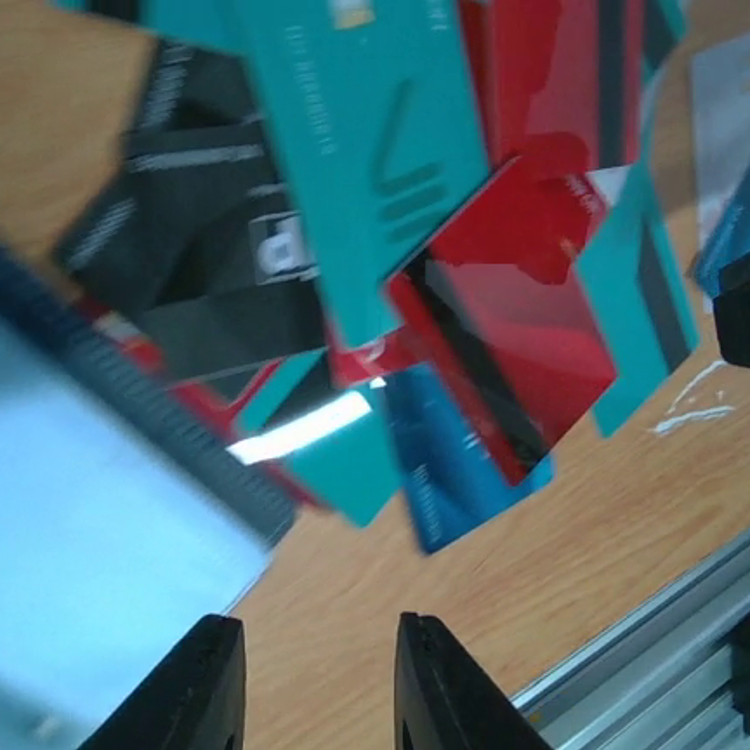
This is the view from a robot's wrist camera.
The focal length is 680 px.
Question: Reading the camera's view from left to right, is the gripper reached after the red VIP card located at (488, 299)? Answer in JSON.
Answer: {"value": "no"}

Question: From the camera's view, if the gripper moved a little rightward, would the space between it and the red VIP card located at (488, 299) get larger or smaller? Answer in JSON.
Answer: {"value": "smaller"}

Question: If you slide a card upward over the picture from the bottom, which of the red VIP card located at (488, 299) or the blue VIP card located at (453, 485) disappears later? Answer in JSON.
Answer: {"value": "the red VIP card"}

